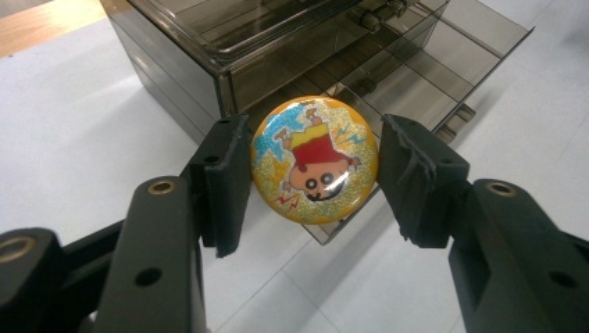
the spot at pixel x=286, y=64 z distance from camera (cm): 15.4
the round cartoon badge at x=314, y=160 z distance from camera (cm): 9.4
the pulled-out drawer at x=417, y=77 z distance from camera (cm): 27.6
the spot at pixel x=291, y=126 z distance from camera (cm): 9.5
